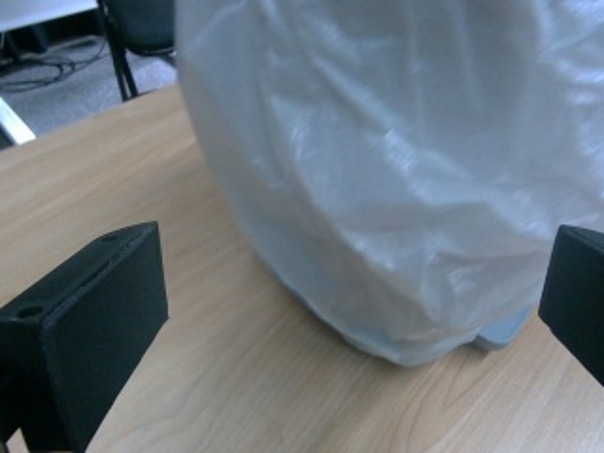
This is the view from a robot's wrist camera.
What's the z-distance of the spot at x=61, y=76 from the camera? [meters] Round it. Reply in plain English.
The spot at x=61, y=76 is at a depth of 1.81 m.
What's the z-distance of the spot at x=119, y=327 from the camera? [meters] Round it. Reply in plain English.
The spot at x=119, y=327 is at a depth of 0.07 m.
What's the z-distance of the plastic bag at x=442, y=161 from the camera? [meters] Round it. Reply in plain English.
The plastic bag at x=442, y=161 is at a depth of 0.15 m.
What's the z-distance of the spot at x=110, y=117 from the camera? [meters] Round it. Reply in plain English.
The spot at x=110, y=117 is at a depth of 0.49 m.
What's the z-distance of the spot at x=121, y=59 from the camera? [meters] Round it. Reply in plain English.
The spot at x=121, y=59 is at a depth of 1.10 m.
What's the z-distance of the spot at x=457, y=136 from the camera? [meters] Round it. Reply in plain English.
The spot at x=457, y=136 is at a depth of 0.14 m.
